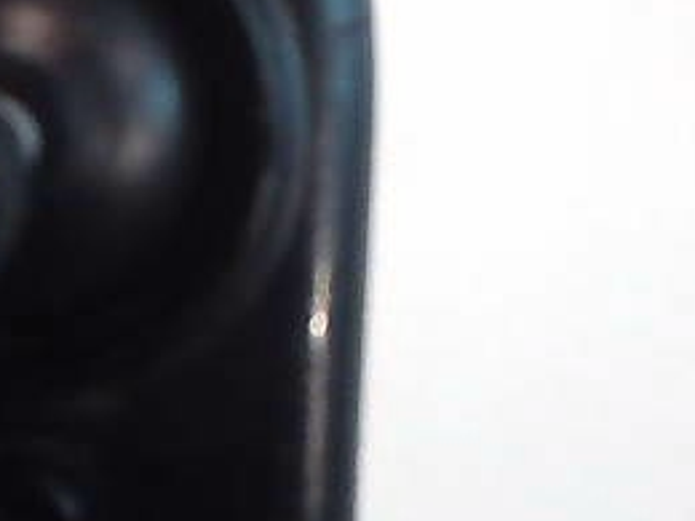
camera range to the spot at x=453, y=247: 10.5 centimeters
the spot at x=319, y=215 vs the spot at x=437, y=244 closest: the spot at x=319, y=215
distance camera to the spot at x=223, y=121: 6.5 centimeters
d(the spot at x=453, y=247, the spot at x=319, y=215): 4.0 centimeters
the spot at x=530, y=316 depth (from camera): 10.7 centimeters
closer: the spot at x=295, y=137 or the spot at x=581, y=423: the spot at x=295, y=137
